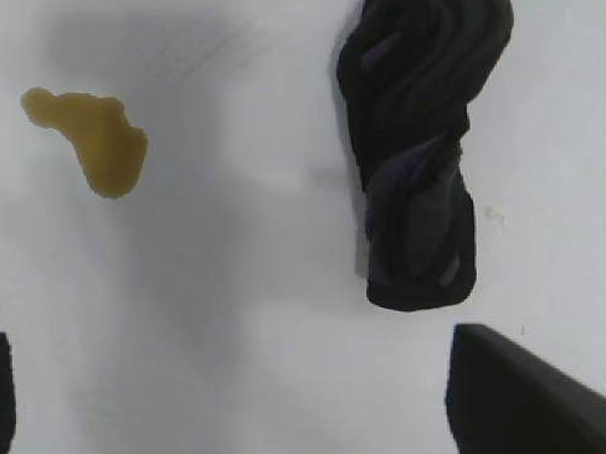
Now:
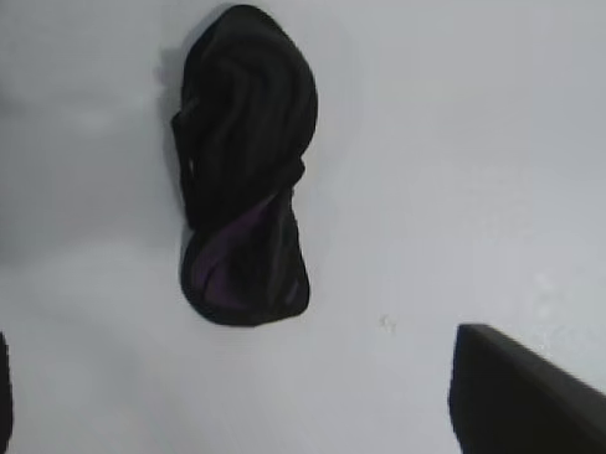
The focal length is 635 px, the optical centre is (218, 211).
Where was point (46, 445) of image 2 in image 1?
[151, 355]
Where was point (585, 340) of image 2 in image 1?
out of view
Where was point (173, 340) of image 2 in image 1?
[261, 247]
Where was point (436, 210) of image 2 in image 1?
[547, 75]
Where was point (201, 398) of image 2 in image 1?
[293, 307]
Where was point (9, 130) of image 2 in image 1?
[104, 56]
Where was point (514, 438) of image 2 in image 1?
on the gripper
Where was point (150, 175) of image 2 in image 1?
[229, 80]
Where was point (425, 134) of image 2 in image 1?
out of view
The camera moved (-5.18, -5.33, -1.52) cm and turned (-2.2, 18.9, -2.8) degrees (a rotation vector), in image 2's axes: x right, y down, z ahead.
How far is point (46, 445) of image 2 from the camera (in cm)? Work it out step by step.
Match in image 1: (151, 355)
Lens distortion: small
Corrected for the turn = (151, 355) rotated by (2.2, -18.9, 2.8) degrees = (-83, 333)
Shift in x = -83 - 46 = -129 px
Pixels from centre = -83 - 218 = -301 px
Depth = (focal length * move right - pixels from centre * move ahead) / shift = (635 * (-5.18) - (-301) * (-1.52)) / (-129) = (-3289.3 - 457.52) / (-129) = -3746.82 / (-129) = 29.0 cm
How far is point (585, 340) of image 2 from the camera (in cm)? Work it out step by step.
Match in image 1: out of view, so can't triangulate
Depth by eye: about 26.7 cm
